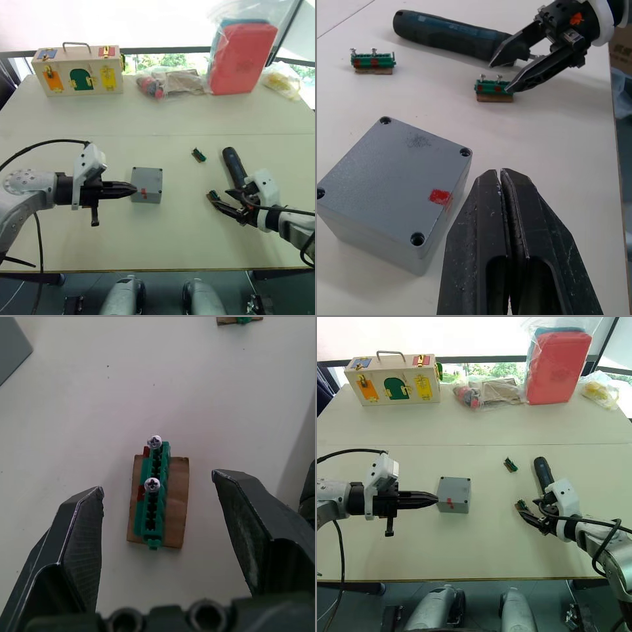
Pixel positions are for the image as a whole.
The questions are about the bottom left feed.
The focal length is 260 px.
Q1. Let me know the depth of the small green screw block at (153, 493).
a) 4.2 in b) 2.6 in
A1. a

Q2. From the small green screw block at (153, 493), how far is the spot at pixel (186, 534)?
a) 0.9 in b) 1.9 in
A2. a

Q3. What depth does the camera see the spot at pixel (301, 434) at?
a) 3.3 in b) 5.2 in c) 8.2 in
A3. b

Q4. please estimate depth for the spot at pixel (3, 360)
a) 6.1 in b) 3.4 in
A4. a

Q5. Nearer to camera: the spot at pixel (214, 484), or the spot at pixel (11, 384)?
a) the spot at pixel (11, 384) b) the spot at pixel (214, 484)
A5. b

